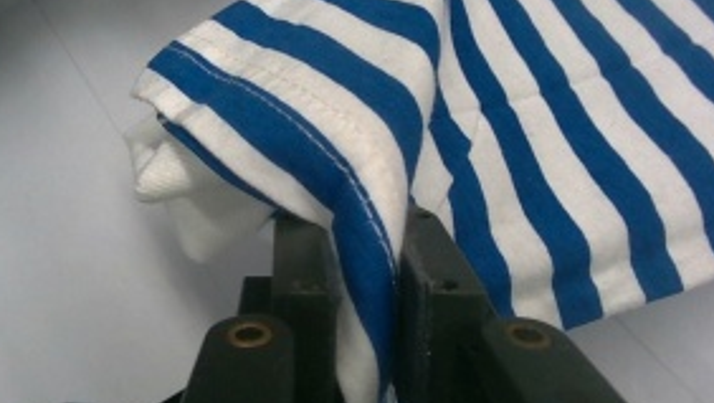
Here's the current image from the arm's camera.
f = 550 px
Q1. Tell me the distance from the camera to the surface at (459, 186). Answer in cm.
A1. 13.4

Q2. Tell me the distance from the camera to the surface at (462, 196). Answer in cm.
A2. 13.2

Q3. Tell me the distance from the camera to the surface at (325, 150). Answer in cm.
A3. 9.0

